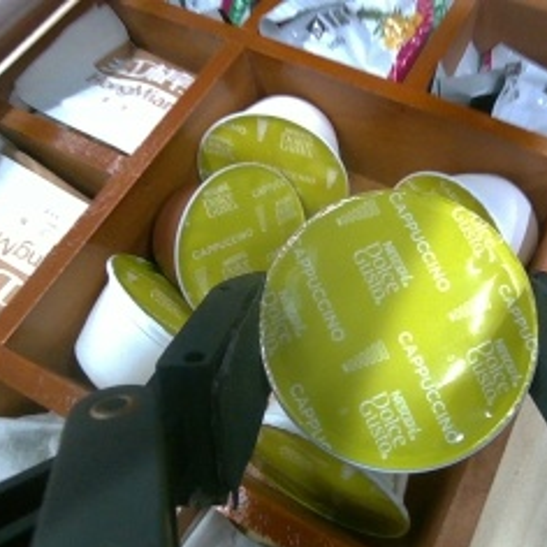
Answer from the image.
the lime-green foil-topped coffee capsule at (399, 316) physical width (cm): 4.7
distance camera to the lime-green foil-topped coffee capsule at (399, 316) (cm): 8.4
